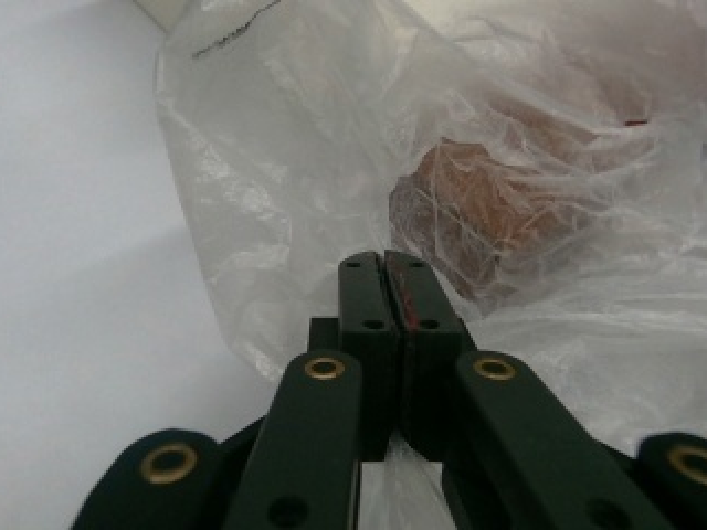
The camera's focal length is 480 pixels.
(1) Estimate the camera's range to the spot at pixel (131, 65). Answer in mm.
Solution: 246 mm
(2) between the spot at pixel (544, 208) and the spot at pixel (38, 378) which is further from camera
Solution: the spot at pixel (544, 208)
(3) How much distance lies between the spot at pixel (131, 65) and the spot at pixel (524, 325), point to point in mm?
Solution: 229 mm
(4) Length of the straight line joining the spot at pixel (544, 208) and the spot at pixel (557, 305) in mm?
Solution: 39 mm
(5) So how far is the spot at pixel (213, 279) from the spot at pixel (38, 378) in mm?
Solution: 66 mm
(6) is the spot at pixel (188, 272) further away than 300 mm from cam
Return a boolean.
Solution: false
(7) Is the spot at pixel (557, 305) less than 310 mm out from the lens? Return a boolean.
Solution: true
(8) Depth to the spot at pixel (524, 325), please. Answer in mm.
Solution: 165 mm
